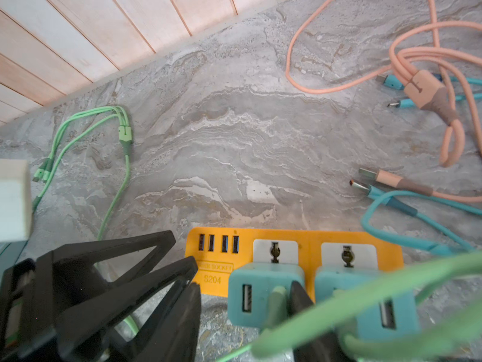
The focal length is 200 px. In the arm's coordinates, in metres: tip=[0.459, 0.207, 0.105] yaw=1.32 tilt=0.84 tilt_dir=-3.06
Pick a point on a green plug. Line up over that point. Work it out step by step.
Green plug: pixel (276, 297)
Where the gripper would land: (251, 291)
Offset right in the image ≈ 0.015 m
Offset up in the image ≈ 0.000 m
Image right, in the arm's axes = (cos(yaw), sin(yaw)) = (cos(1.32), sin(1.32)) = (0.248, 0.969)
Image up, in the arm's axes = (-sin(yaw), cos(yaw)) = (-0.969, 0.248)
Move = offset right × image right + offset up × image up = 0.015 × (0.248, 0.969) + 0.000 × (-0.969, 0.248) = (0.004, 0.015) m
New position = tip + move = (0.459, 0.207) + (0.004, 0.015) = (0.463, 0.222) m
Length of the move = √(0.004² + 0.015²) = 0.016 m
Already lined up (within 0.02 m)? 0.016 < 0.02, so yes
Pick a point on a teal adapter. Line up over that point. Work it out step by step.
Teal adapter: pixel (266, 278)
Where the gripper would land: (251, 291)
Offset right in the image ≈ 0.008 m
Offset up in the image ≈ 0.006 m
Image right, in the arm's axes = (cos(yaw), sin(yaw)) = (cos(1.32), sin(1.32)) = (0.248, 0.969)
Image up, in the arm's axes = (-sin(yaw), cos(yaw)) = (-0.969, 0.248)
Move = offset right × image right + offset up × image up = 0.008 × (0.248, 0.969) + 0.006 × (-0.969, 0.248) = (-0.004, 0.009) m
New position = tip + move = (0.459, 0.207) + (-0.004, 0.009) = (0.455, 0.216) m
Length of the move = √((-0.004)² + 0.009²) = 0.010 m
Already lined up (within 0.02 m)? 0.010 < 0.02, so yes
